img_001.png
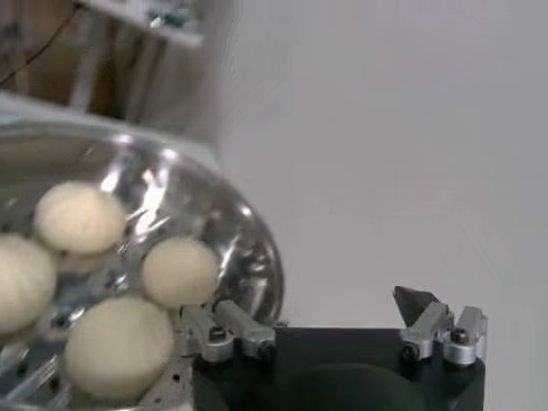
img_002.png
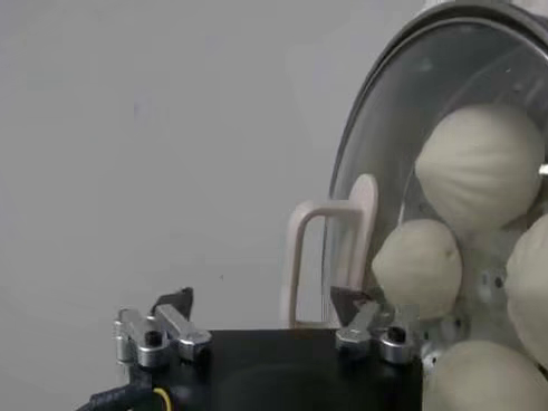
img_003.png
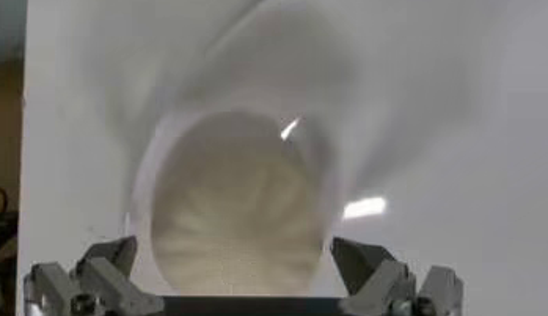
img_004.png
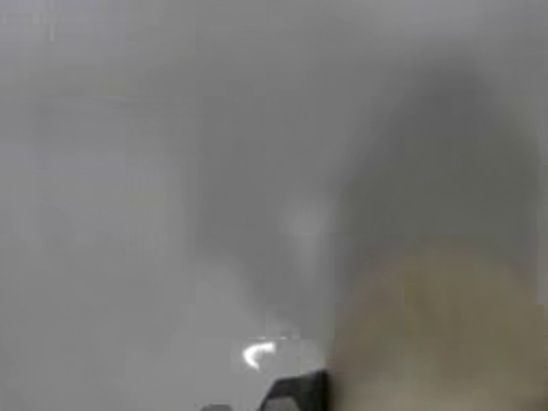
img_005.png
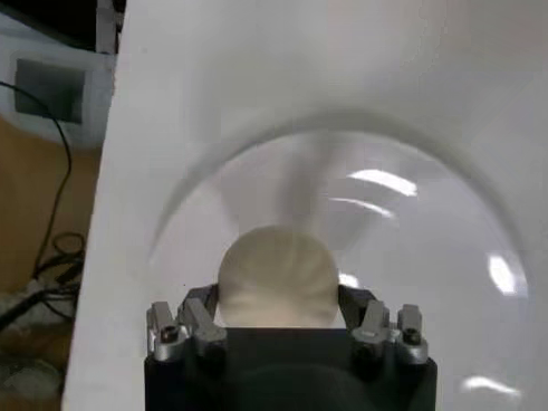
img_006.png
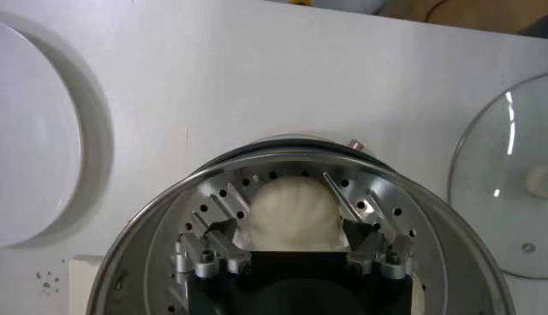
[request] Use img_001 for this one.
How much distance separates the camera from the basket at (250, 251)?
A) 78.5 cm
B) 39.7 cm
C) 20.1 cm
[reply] B
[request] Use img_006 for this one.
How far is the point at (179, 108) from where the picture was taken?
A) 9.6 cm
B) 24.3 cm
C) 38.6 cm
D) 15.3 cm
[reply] C
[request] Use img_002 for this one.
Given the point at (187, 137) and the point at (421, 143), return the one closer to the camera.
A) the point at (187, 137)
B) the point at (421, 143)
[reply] B
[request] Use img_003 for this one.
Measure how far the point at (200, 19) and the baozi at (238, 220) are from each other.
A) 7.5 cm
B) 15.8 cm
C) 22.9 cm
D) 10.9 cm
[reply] D
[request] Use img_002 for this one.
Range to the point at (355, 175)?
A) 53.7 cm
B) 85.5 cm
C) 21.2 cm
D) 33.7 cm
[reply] D
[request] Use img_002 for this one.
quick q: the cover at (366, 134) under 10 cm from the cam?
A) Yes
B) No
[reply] B
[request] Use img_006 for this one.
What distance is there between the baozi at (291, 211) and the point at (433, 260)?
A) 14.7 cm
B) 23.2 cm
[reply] A
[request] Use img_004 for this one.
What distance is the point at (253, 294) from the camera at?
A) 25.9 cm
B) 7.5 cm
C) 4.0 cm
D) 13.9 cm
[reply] A
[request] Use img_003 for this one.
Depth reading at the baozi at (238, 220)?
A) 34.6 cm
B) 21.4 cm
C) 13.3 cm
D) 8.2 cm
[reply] B
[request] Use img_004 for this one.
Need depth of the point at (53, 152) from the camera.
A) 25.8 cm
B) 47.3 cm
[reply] A
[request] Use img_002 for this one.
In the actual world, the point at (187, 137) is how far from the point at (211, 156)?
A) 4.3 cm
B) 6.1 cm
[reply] A
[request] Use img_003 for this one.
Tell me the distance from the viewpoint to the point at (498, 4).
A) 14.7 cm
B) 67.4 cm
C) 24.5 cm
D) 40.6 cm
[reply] C
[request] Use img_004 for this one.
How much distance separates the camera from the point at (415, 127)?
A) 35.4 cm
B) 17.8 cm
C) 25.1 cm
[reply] C
